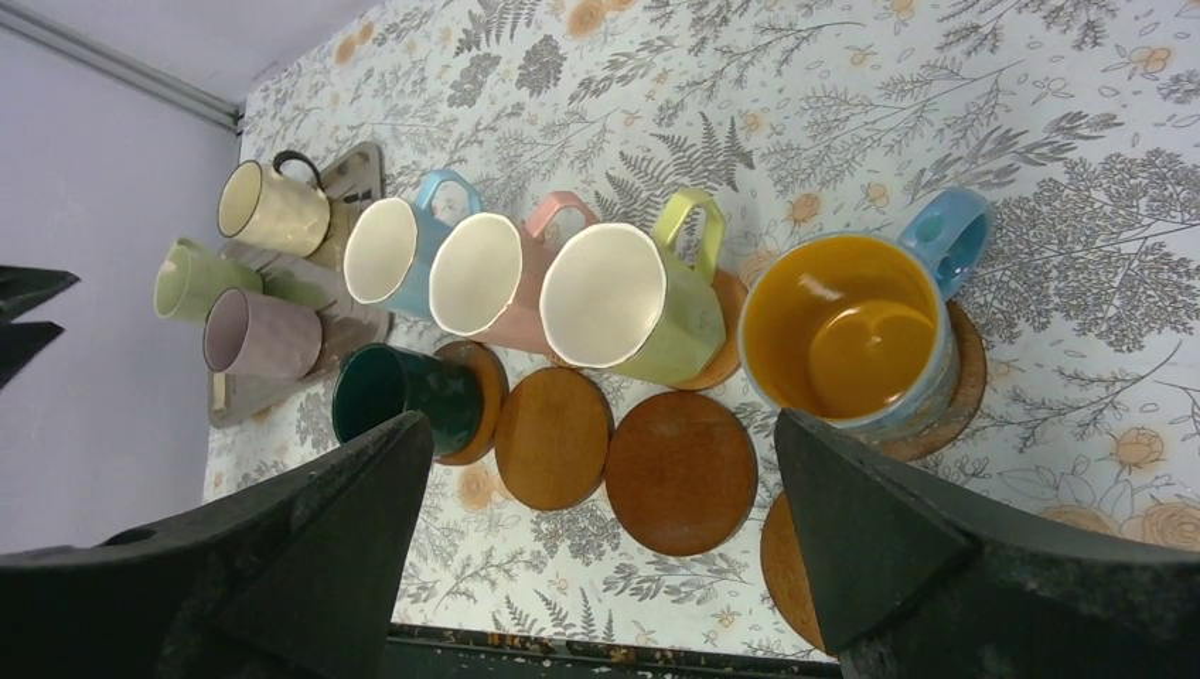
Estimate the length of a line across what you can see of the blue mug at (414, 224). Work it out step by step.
Physical span ≈ 10.9 cm
Edges: (378, 303), (440, 169)
Span in pixels = √((440 − 378)² + (303 − 169)²) = 148 px
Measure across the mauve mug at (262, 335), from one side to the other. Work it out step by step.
Physical span ≈ 8.2 cm
Edges: (256, 375), (269, 297)
Span in pixels = √((269 − 256)² + (375 − 297)²) = 79 px
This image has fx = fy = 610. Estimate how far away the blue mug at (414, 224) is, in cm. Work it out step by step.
Depth = focal length × physical span ÷ span in pixels = 610 × 10.9 ÷ 148 = 44.9 cm
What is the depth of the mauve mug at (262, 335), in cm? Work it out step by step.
Depth = focal length × physical span ÷ span in pixels = 610 × 8.2 ÷ 79 = 63.3 cm
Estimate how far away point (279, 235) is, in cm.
66.7
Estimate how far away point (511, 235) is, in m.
0.393
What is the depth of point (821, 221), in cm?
40.0
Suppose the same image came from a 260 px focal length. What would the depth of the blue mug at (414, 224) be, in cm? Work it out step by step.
Depth = focal length × physical span ÷ span in pixels = 260 × 10.9 ÷ 148 = 19.1 cm
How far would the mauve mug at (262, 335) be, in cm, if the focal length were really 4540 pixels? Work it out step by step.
Depth = focal length × physical span ÷ span in pixels = 4540 × 8.2 ÷ 79 = 471.2 cm
